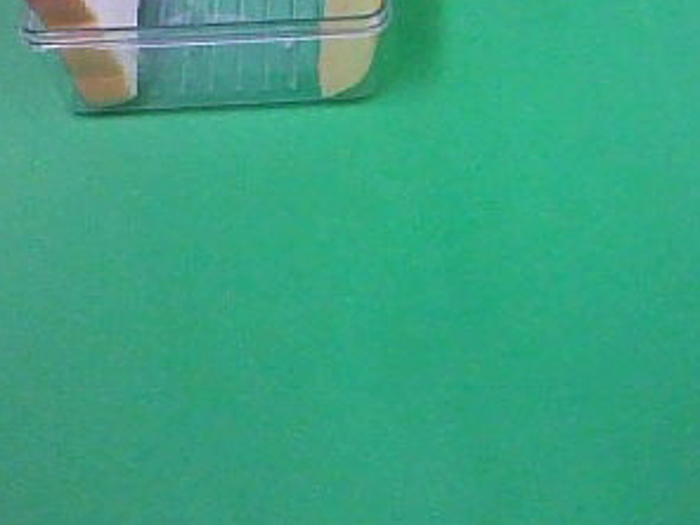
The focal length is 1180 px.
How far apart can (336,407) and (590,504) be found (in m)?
0.083

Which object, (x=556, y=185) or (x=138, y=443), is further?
(x=556, y=185)

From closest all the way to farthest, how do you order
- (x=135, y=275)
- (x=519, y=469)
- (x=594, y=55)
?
(x=519, y=469)
(x=135, y=275)
(x=594, y=55)

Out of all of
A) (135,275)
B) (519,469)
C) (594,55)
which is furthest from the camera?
(594,55)

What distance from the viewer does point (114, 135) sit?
1.477ft

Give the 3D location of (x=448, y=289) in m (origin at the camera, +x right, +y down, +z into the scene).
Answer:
(0.034, 0.009, 0.406)

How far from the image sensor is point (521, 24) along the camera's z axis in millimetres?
472

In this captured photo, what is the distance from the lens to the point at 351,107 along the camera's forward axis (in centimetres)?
45.2

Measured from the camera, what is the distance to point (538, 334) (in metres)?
0.395

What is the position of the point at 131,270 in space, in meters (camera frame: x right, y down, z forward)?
(-0.076, 0.002, 0.416)

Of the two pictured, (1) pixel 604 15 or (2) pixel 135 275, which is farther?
(1) pixel 604 15

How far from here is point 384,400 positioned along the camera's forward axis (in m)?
0.385

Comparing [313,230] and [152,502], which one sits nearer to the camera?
[152,502]

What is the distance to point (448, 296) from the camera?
1.327 ft

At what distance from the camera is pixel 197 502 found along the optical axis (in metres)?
0.371

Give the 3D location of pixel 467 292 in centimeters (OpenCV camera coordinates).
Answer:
(4.0, 1.0, 40.5)

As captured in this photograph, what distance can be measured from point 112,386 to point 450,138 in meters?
0.151

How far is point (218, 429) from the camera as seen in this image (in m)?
0.383

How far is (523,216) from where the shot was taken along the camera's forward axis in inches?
16.57

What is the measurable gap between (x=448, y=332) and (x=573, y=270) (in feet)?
0.163

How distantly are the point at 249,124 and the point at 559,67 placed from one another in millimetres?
124

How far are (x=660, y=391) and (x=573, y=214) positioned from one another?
0.072 metres
